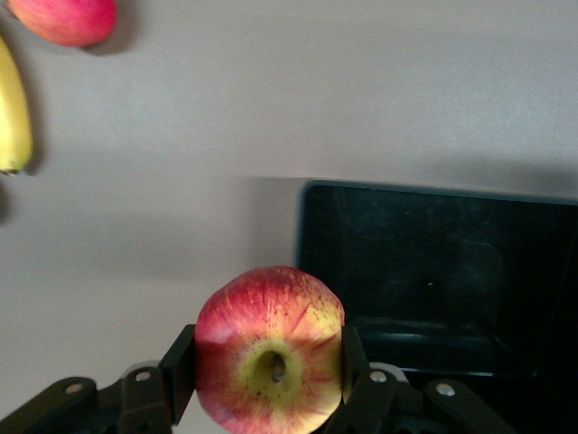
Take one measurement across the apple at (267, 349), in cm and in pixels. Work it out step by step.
Real size ≈ 5.8 cm
Edges: (196, 349), (340, 349)
Size in pixels = 340 - 196 = 144 px
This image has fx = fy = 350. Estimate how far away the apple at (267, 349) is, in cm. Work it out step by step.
Depth = focal length * real size / size in pixels = 350 * 5.8 / 144 = 14.1 cm
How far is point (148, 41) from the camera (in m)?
0.339
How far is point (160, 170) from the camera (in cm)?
36.7
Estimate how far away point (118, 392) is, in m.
0.106
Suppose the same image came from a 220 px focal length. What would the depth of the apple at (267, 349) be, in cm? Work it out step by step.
Depth = focal length * real size / size in pixels = 220 * 5.8 / 144 = 8.9 cm
